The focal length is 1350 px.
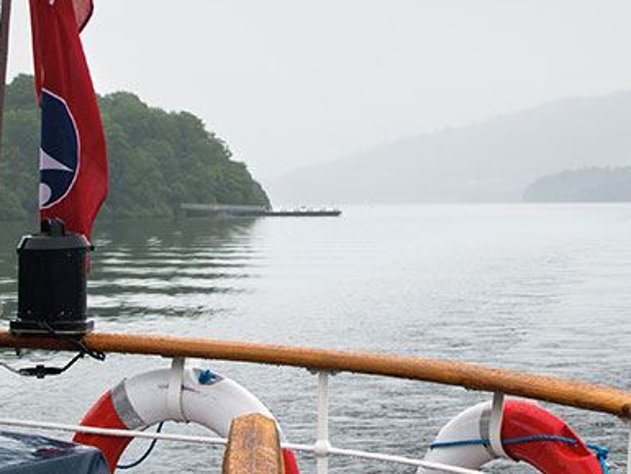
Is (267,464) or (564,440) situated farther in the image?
(564,440)

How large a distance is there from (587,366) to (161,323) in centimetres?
1230

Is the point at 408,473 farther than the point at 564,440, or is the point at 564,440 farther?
the point at 408,473

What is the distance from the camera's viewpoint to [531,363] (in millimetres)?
26395

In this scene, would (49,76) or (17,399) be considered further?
(17,399)

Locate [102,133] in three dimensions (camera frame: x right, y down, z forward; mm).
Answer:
(-678, -329, 4332)

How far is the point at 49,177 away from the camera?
13.8 feet

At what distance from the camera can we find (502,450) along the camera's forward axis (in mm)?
3561

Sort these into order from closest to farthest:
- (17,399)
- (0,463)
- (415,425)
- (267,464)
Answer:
(267,464) → (0,463) → (415,425) → (17,399)

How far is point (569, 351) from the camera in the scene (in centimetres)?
2789

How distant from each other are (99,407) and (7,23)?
117 centimetres

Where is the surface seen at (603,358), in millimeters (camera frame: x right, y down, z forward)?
(5718, 2404, 26702)

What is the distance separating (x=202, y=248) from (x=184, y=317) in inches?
1541

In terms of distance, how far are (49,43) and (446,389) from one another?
18.7 meters

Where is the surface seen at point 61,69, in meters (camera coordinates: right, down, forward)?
(-0.77, -0.51, 4.13)

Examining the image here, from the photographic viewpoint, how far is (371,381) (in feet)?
75.1

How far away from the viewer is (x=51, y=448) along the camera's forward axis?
3.22m

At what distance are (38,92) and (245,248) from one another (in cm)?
7267

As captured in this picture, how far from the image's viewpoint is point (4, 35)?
3.89m

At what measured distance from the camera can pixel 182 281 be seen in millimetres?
48973

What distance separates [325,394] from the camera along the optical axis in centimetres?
340

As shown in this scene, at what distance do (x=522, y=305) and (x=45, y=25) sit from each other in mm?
35372

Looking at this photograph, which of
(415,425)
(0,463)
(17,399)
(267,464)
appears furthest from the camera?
(17,399)
